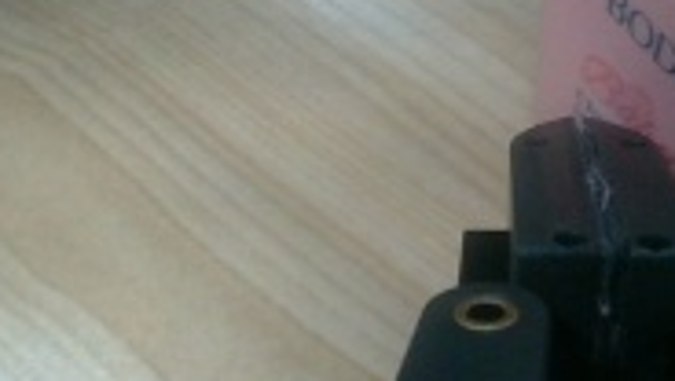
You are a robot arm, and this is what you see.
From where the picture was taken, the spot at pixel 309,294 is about 14 centimeters away.
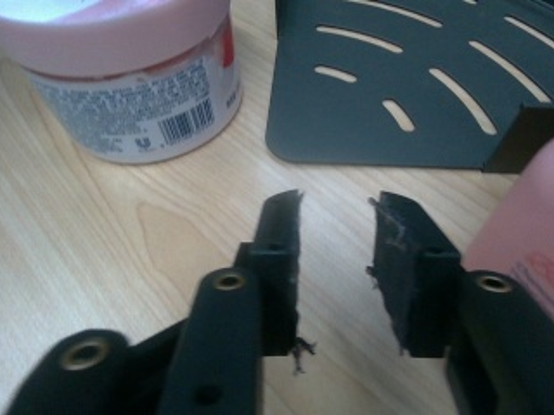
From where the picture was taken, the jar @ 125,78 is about 14 centimeters away.
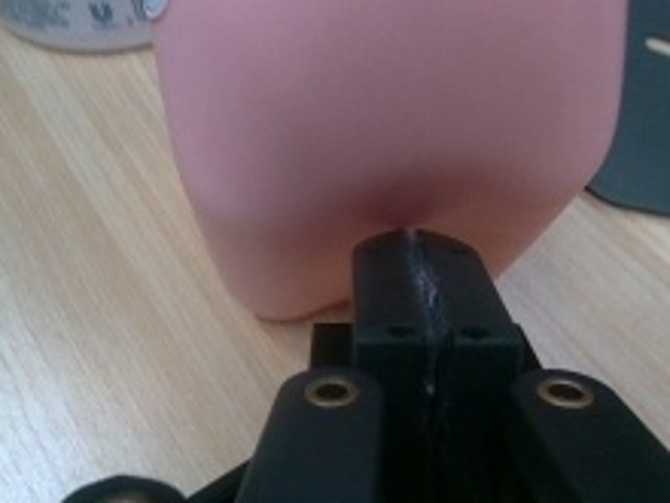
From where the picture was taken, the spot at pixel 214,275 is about 16 centimeters away.
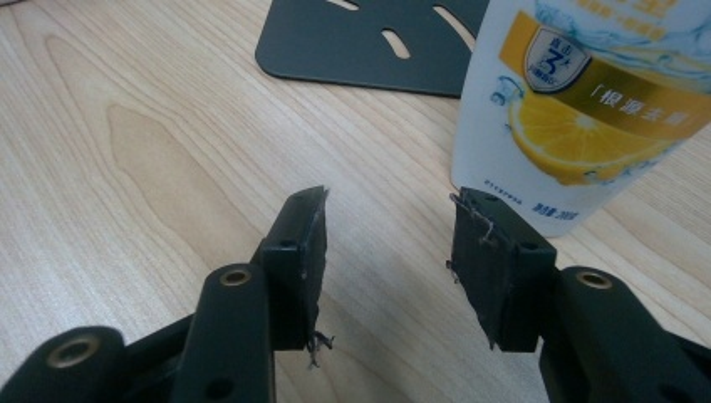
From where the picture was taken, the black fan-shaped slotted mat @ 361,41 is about 18 centimeters away.
